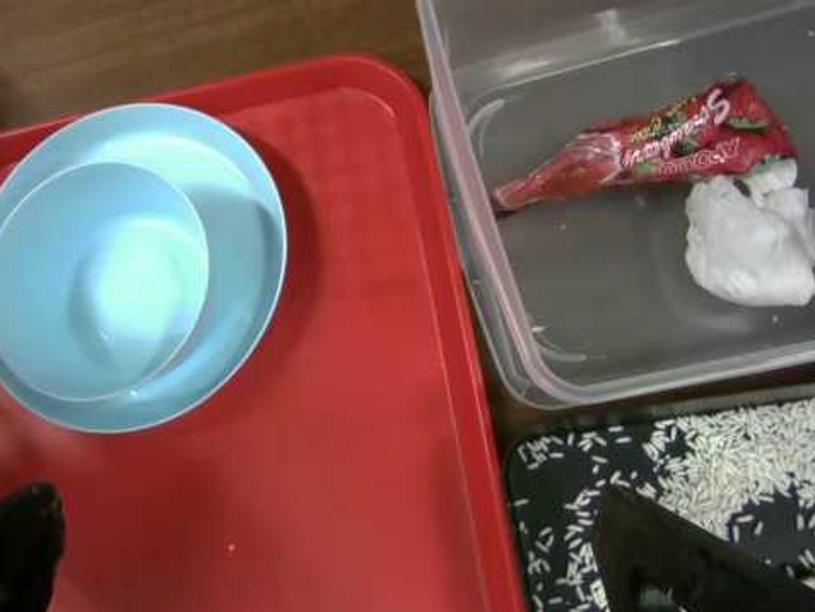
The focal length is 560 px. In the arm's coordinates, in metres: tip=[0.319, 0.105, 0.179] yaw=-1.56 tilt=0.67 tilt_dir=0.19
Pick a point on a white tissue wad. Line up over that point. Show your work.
White tissue wad: pixel (752, 236)
Spot straight below the gripper: (381, 461)
Error right in the image ≈ 0.159 m
Error up in the image ≈ 0.094 m
Image right, in the arm's axes = (cos(yaw), sin(yaw)) = (cos(-1.56), sin(-1.56)) = (0.011, -1.000)
Image up, in the arm's axes = (-sin(yaw), cos(yaw)) = (1.000, 0.011)
Move = error right × image right + error up × image up = 0.159 × (0.011, -1.000) + 0.094 × (1.000, 0.011) = (0.096, -0.158) m
New position = tip + move = (0.319, 0.105) + (0.096, -0.158) = (0.415, -0.053) m
Length of the move = √(0.096² + (-0.158)²) = 0.185 m
Lined up already (within 0.02 m)? 0.185 ≥ 0.02, so no
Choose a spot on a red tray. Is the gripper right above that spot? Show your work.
Red tray: pixel (304, 501)
Spot straight below the gripper: (381, 461)
Error right in the image ≈ -0.038 m
Error up in the image ≈ -0.021 m
Image right, in the arm's axes = (cos(yaw), sin(yaw)) = (cos(-1.56), sin(-1.56)) = (0.011, -1.000)
Image up, in the arm's axes = (-sin(yaw), cos(yaw)) = (1.000, 0.011)
Move = error right × image right + error up × image up = -0.038 × (0.011, -1.000) + (-0.021) × (1.000, 0.011) = (-0.021, 0.038) m
New position = tip + move = (0.319, 0.105) + (-0.021, 0.038) = (0.298, 0.143) m
Length of the move = √((-0.021)² + 0.038²) = 0.043 m
Lined up (within 0.02 m)? 0.043 ≥ 0.02, so no
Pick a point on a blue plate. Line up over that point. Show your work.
Blue plate: pixel (159, 137)
Spot straight below the gripper: (381, 461)
Error right in the image ≈ -0.126 m
Error up in the image ≈ 0.178 m
Image right, in the arm's axes = (cos(yaw), sin(yaw)) = (cos(-1.56), sin(-1.56)) = (0.011, -1.000)
Image up, in the arm's axes = (-sin(yaw), cos(yaw)) = (1.000, 0.011)
Move = error right × image right + error up × image up = -0.126 × (0.011, -1.000) + 0.178 × (1.000, 0.011) = (0.177, 0.128) m
New position = tip + move = (0.319, 0.105) + (0.177, 0.128) = (0.496, 0.233) m
Length of the move = √(0.177² + 0.128²) = 0.218 m
Lined up already (within 0.02 m)? 0.218 ≥ 0.02, so no
